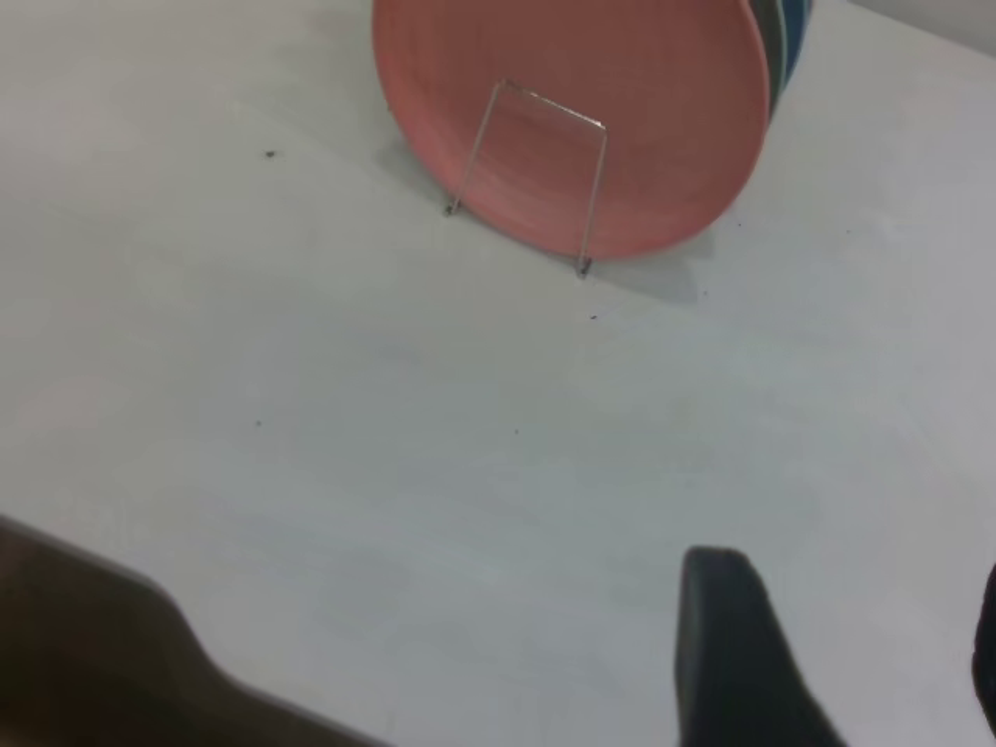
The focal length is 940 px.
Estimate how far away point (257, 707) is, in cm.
39.6
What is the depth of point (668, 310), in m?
0.53
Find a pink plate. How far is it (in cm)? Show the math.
Location: (624, 94)
Edge pixels: (405, 136), (763, 136)
Size in pixels = 763 - 405 = 358 px
True size ≈ 19.6 cm
Distance = focal length · true size / size in pixels = 940 · 19.6 / 358 = 51.5 cm
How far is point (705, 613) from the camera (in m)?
0.11
